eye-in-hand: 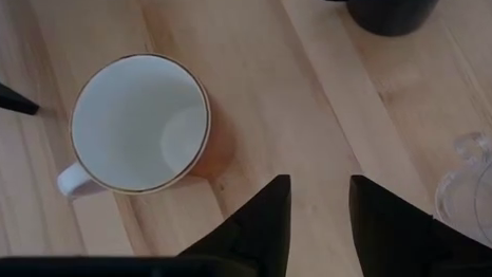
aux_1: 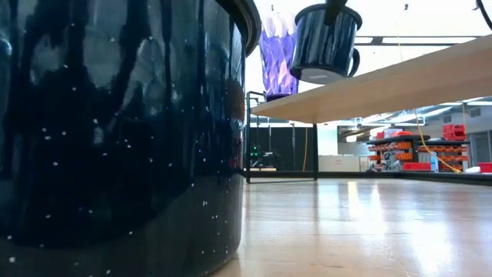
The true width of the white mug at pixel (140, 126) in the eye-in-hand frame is 94 millimeters.
